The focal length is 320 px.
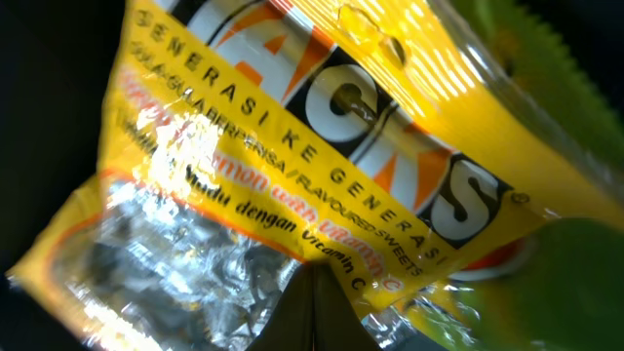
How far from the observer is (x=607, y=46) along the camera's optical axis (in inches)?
3.21

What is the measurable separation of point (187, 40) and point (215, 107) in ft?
0.058

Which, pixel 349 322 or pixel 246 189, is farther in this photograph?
pixel 246 189

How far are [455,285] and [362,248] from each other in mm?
31

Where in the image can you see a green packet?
[575, 282]

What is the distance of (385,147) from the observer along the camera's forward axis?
79mm

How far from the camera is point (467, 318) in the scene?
91mm

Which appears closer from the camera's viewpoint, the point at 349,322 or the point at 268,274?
the point at 349,322

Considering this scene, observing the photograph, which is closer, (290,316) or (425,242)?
(290,316)

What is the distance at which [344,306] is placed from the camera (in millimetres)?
67

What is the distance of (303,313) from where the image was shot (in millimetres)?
65

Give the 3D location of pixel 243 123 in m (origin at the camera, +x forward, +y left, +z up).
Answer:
(0.082, 0.017, 0.013)

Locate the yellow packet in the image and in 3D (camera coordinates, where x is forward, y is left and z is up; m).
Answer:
[292,146], at (0.082, 0.004, 0.007)

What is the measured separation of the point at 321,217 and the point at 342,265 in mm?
16

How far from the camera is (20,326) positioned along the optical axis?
0.389 feet

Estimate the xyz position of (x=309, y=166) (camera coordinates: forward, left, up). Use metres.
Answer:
(0.082, 0.000, 0.002)

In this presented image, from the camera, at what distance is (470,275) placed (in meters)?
0.090

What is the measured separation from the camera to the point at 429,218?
0.082m
